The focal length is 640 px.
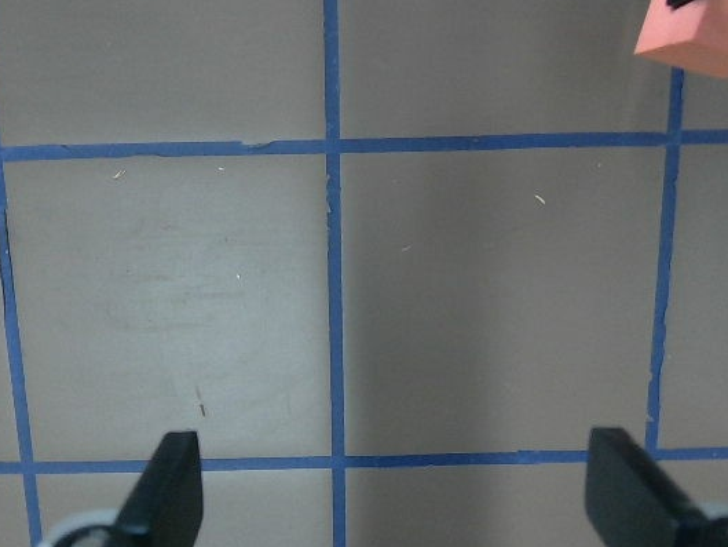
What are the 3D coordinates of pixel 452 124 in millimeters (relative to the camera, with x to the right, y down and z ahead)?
(62, -104, 455)

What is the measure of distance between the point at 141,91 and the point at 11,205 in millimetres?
126

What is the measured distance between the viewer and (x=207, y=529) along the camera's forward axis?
50.0 cm

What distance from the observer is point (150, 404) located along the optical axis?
18.99 inches

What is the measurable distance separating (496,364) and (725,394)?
17.7 centimetres

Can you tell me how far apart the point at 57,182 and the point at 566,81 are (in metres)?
0.365

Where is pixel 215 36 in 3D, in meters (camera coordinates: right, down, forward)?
(-0.102, -0.162, 0.441)

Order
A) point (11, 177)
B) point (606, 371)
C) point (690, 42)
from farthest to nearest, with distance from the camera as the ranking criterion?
point (606, 371) > point (11, 177) > point (690, 42)

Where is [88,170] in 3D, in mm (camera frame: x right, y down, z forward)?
(-196, -73, 453)

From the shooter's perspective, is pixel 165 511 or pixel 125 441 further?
pixel 125 441

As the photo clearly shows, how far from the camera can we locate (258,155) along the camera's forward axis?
45.5 cm

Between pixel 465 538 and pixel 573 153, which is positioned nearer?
pixel 573 153

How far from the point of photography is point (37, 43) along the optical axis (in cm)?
43.9

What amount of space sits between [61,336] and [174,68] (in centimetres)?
21.3

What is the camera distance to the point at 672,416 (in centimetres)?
49.4

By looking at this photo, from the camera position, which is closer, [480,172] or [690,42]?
[690,42]

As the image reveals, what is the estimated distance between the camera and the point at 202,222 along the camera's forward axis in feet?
1.513

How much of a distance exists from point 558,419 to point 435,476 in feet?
0.338

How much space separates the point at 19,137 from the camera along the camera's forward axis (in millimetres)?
448

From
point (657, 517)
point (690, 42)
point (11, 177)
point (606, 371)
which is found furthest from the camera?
point (606, 371)

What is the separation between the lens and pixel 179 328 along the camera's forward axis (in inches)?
18.64

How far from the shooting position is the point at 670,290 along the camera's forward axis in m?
0.478

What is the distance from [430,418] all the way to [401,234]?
0.465ft
